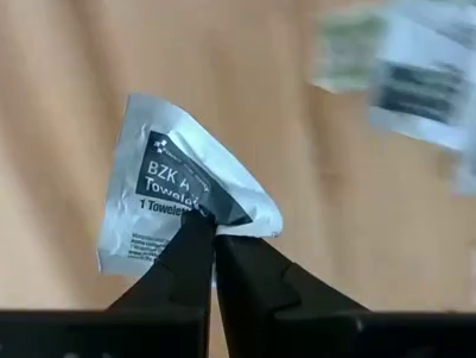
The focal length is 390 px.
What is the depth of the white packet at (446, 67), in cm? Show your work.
True size ≈ 5.3 cm
Endpoints: (428, 140), (462, 8)
Size in pixels = √((462 - 428)² + (140 - 8)²) = 136 px
Depth = focal length × true size / size in pixels = 390 × 5.3 / 136 = 15.2 cm
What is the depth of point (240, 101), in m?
0.182
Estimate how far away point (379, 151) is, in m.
0.176
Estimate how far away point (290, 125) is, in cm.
18.1
